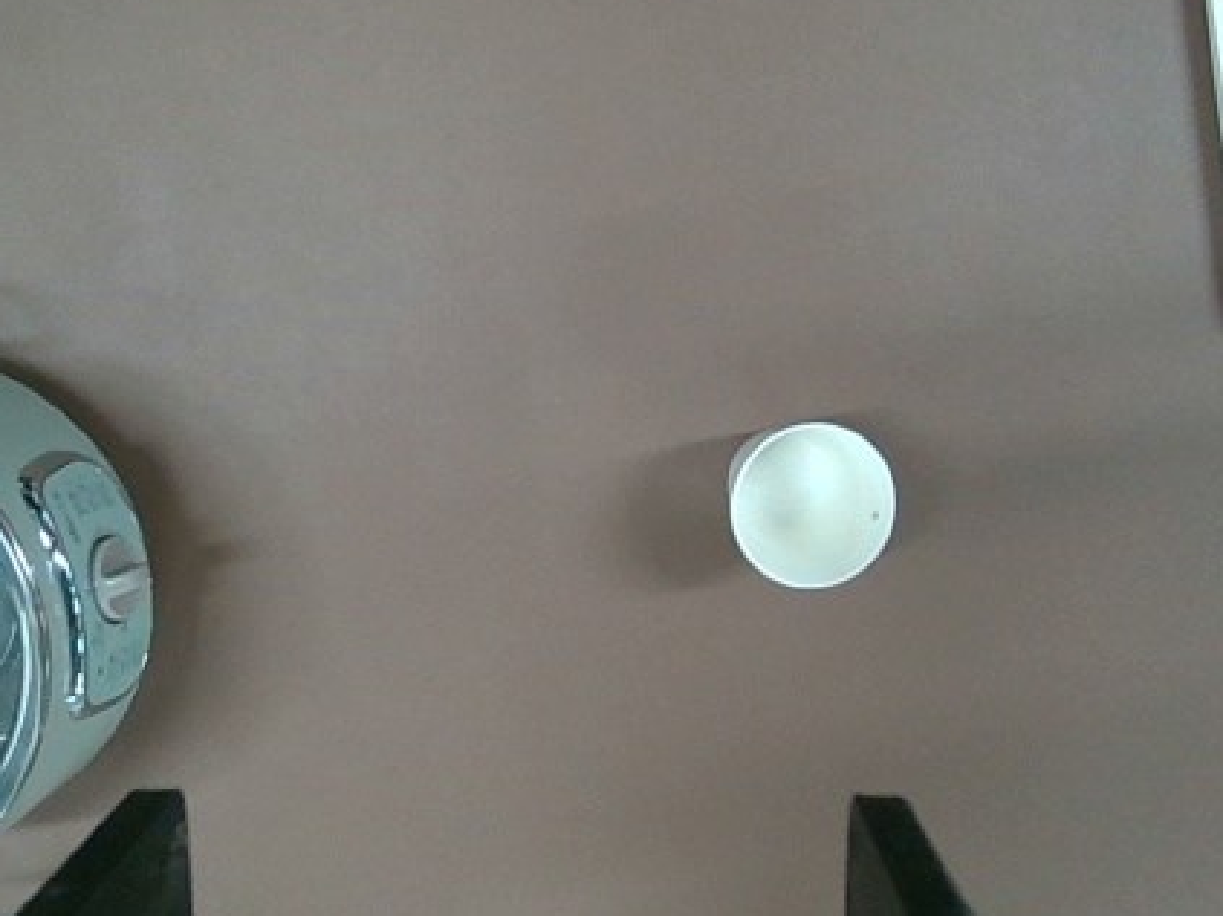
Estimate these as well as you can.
If the wrist turned the camera toward the cup, would it be turning left or right? -> Right
Where should a robot be, left or right of the cup, to pull it away from the side edge of the picture it's nearest? -> Left
